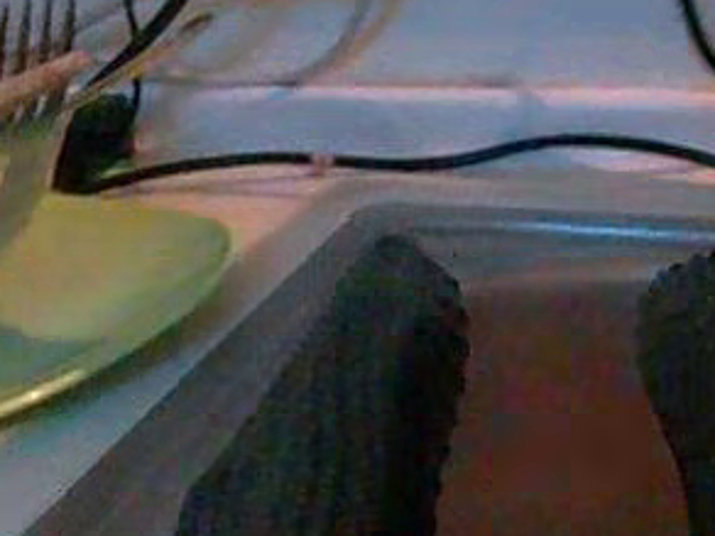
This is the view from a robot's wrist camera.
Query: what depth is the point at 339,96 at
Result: 45.7 centimetres from the camera.
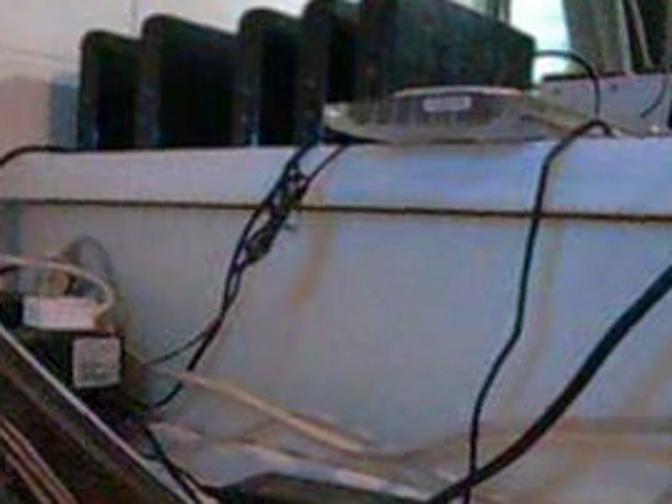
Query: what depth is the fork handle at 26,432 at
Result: 8.2 centimetres from the camera.
